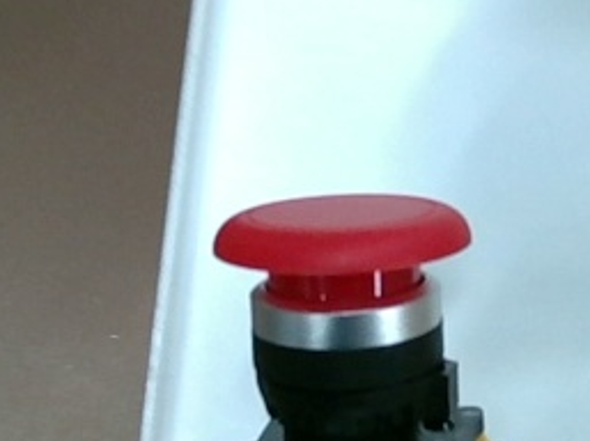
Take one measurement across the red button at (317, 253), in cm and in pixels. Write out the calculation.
Physical span ≈ 3.6 cm
Opposite edges: (216, 253), (451, 253)
Apparent span = 451 - 216 = 235 px
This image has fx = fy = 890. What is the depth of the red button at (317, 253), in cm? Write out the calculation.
Depth = focal length · physical span / apparent span = 890 · 3.6 / 235 = 13.6 cm
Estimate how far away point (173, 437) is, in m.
0.216
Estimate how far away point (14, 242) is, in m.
0.372
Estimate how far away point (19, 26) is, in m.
0.354
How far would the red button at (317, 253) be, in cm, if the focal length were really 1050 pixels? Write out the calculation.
Depth = focal length · physical span / apparent span = 1050 · 3.6 / 235 = 16.1 cm
